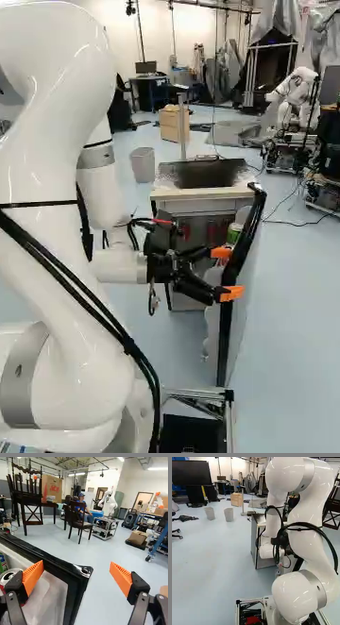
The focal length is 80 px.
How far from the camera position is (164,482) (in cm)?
478.1

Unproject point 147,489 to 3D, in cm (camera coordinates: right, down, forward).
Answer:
(377.0, -308.2, 531.1)

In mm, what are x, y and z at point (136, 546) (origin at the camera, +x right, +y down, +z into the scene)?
(1551, 168, 2554)

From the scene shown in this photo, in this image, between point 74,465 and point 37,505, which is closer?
point 37,505

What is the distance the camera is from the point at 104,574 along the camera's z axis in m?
1.24

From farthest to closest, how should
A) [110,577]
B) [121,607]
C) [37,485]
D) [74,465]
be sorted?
[74,465] → [37,485] → [110,577] → [121,607]

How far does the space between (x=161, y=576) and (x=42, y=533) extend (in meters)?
2.67

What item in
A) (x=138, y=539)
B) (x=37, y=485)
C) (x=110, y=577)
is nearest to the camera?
(x=110, y=577)

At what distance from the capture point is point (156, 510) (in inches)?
159.61

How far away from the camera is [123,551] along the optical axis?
208.2 centimetres

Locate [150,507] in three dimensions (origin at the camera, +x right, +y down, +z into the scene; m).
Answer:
(3.361, -1.707, 4.509)

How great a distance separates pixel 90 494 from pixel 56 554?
5952mm

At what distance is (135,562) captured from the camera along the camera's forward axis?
1.75m

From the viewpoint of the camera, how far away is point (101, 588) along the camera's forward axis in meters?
1.01

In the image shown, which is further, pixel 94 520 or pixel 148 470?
pixel 148 470

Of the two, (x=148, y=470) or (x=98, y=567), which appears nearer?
(x=98, y=567)

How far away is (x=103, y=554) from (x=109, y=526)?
94.2cm

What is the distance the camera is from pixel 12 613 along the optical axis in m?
0.07

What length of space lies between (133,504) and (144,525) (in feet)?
7.77

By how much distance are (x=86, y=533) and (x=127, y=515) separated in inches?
116.75

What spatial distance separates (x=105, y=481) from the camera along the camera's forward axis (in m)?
5.85

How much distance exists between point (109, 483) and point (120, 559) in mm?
5859

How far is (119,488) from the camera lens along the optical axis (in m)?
5.72
